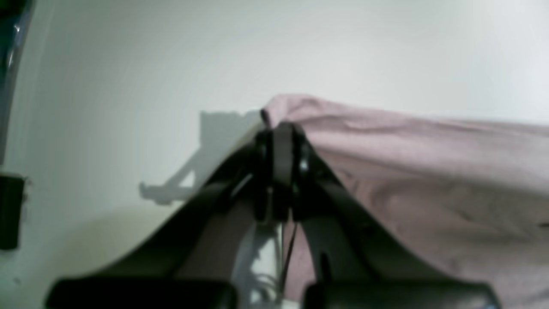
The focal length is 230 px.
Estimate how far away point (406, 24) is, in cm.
23.3
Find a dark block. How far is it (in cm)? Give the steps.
Pixel: (10, 210)
Edge pixels: (12, 176), (12, 249)
Size in the image = 249 - 176 = 73 px
Real size: about 7.8 cm
Distance = focal length * real size / size in the image = 230 * 7.8 / 73 = 24.6 cm
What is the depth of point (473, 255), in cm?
19.1
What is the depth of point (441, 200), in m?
0.200
